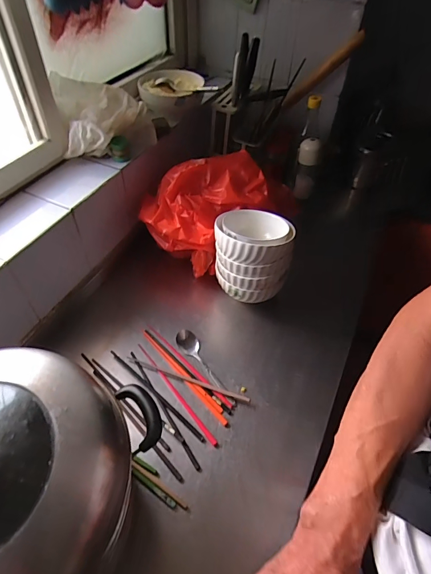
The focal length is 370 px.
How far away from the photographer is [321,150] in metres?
0.958

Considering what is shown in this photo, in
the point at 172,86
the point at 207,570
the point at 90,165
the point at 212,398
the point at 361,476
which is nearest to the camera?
the point at 361,476

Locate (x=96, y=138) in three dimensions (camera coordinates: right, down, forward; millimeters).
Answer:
(-236, -295, 726)

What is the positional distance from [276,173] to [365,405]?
810mm

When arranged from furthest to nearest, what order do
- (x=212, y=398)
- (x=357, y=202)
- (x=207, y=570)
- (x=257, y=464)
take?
(x=357, y=202) > (x=212, y=398) > (x=257, y=464) > (x=207, y=570)

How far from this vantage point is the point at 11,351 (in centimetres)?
44.5

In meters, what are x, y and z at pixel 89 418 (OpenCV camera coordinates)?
(-0.135, 0.142, 0.392)

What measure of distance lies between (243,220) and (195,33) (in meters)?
0.636

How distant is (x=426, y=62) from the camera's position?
103.0 centimetres

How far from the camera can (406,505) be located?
0.314 meters

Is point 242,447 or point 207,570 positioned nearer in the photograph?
point 207,570

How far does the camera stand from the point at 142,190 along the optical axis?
80.3cm

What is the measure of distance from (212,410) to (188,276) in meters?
0.321

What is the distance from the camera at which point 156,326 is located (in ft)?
2.481

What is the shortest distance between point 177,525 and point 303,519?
0.815ft

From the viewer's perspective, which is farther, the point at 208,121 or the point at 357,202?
the point at 357,202

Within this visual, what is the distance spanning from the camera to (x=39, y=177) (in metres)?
0.719

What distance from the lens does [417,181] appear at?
1076 mm

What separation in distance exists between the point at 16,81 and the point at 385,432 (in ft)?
2.519

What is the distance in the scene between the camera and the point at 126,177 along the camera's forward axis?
2.518 feet

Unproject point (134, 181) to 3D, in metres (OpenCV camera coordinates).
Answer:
(-0.173, -0.226, 0.785)

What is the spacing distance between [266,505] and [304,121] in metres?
0.884

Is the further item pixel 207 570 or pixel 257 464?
pixel 257 464
